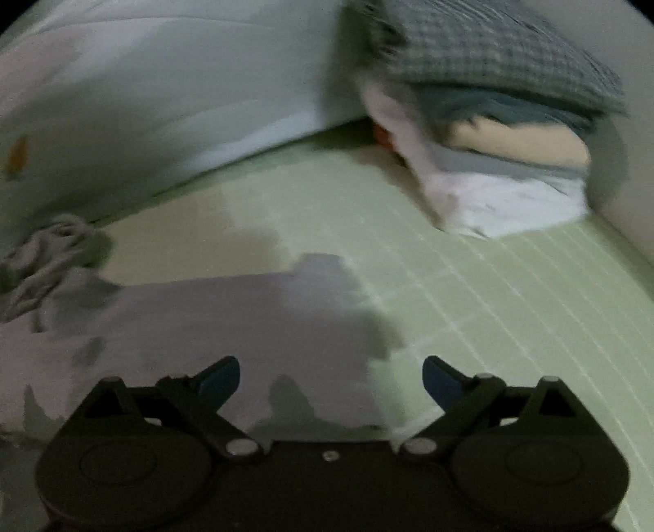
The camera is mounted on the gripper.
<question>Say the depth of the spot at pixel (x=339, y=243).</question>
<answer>about 26.7cm</answer>
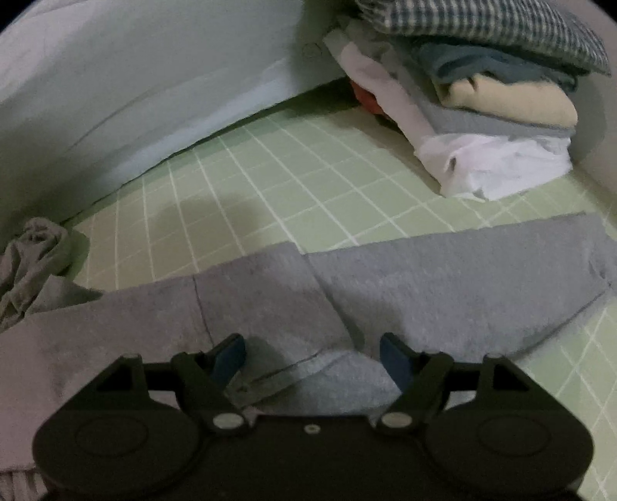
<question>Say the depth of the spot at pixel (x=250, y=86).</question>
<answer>about 29.7cm</answer>
